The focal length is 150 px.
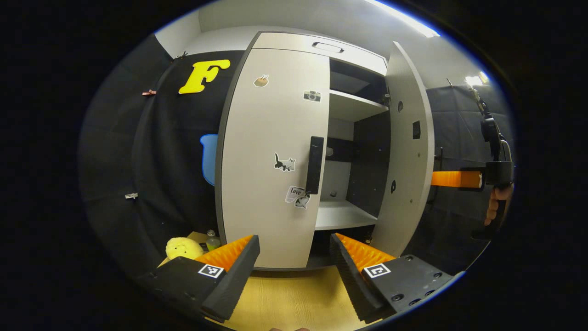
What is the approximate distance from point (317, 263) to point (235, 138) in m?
0.540

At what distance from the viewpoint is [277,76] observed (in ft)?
1.040

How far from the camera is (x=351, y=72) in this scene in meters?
0.418

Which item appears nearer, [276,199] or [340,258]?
[340,258]

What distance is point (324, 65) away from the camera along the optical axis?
0.329 metres

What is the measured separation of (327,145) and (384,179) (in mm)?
319

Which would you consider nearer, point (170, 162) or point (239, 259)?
point (239, 259)

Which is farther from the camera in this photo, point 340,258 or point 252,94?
point 252,94

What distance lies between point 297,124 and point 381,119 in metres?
0.345

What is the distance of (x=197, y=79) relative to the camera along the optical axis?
591mm

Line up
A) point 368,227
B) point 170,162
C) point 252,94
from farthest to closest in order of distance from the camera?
1. point 170,162
2. point 368,227
3. point 252,94

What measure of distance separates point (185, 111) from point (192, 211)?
655 millimetres

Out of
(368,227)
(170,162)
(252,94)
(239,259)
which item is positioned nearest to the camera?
(239,259)

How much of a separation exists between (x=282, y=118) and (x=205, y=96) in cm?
64.1

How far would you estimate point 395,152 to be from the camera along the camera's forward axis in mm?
377

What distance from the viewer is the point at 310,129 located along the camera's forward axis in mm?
340

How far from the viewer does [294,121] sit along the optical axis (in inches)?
13.13

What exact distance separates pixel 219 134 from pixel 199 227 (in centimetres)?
75.8

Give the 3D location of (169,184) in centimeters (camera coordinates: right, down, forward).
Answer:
(-71.9, 11.2, 62.9)

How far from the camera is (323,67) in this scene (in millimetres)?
329

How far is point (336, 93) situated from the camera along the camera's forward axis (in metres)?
0.383

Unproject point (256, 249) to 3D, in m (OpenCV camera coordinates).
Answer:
(-0.038, 0.097, 0.127)

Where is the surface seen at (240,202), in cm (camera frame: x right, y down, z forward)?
(-13.0, 10.0, 33.9)
